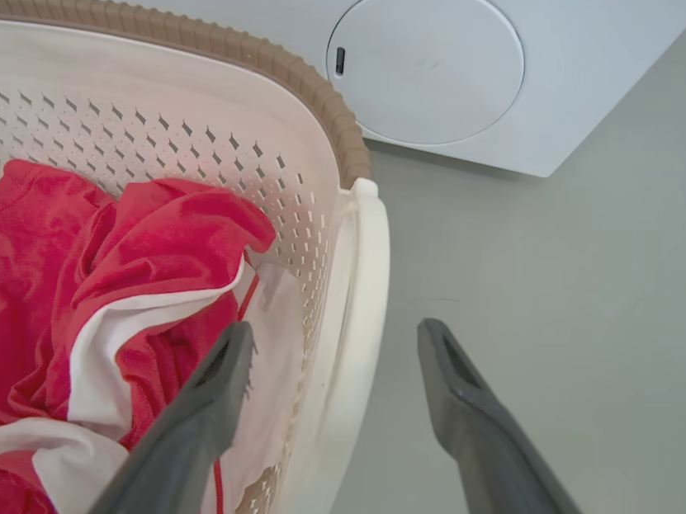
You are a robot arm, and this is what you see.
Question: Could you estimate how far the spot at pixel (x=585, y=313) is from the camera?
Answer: 28.1cm

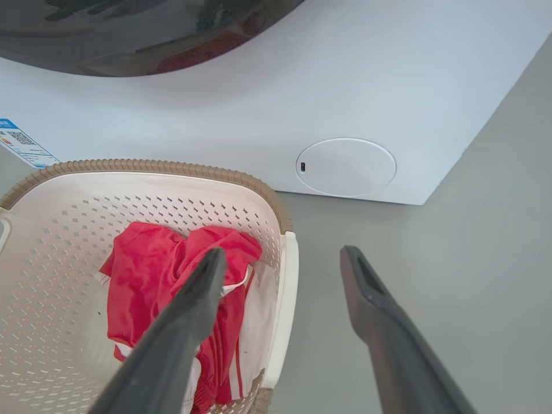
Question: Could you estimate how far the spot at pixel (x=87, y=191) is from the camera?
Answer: 33.0cm

